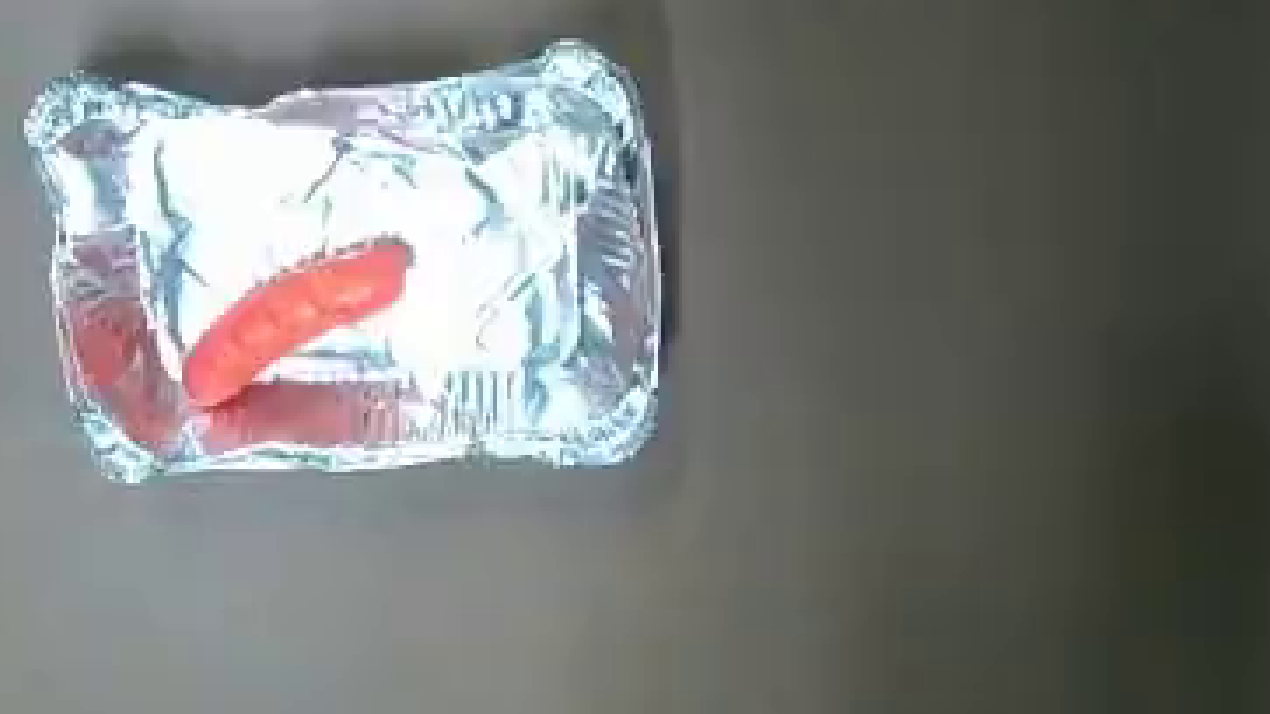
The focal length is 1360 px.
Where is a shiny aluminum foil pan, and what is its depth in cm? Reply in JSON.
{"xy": [572, 162], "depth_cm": 51.4}
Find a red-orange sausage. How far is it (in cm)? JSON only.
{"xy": [299, 323], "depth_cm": 53.2}
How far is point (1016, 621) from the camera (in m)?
0.567
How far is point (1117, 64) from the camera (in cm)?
51.9
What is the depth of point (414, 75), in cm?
52.9
